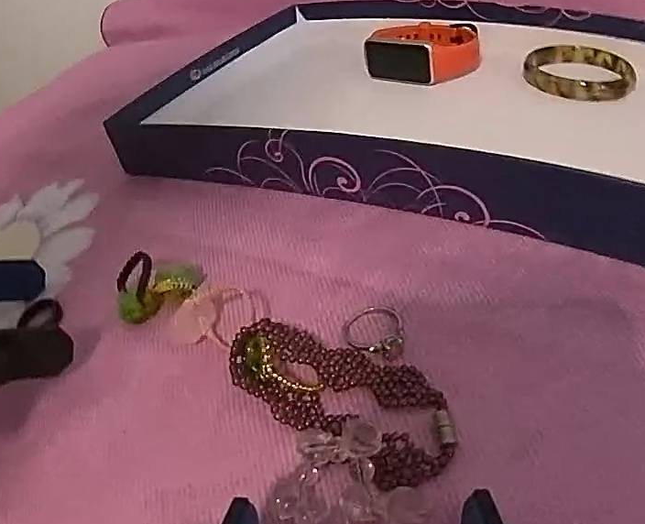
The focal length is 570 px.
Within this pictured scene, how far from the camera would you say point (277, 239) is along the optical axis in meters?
0.214

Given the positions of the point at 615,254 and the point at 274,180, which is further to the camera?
the point at 274,180

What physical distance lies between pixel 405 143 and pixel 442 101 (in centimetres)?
10.2

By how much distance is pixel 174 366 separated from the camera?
0.573 ft

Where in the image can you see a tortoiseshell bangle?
(580, 74)

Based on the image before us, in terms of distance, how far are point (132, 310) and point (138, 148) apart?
113mm

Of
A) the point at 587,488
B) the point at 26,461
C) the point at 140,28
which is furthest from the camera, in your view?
the point at 140,28

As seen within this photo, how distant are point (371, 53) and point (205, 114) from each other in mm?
101

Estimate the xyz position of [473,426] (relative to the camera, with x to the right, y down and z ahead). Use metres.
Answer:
(0.038, 0.041, 0.135)

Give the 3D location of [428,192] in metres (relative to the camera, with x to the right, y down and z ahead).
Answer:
(0.037, -0.025, 0.198)

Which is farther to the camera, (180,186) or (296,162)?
(180,186)

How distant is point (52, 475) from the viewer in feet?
0.497

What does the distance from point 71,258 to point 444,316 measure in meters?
0.173

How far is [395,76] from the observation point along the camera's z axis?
0.984ft

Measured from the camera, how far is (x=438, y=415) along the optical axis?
0.456 feet

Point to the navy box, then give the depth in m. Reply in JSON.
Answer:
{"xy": [444, 189], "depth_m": 0.192}

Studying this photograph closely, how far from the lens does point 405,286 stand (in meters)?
0.179

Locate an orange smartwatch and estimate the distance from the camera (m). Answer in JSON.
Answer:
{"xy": [421, 51], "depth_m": 0.280}

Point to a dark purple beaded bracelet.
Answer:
(344,384)

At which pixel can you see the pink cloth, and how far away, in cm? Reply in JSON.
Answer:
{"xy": [628, 436], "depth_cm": 12.1}

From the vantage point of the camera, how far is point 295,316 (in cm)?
18.0

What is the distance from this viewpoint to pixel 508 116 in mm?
252

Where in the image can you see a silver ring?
(374, 328)
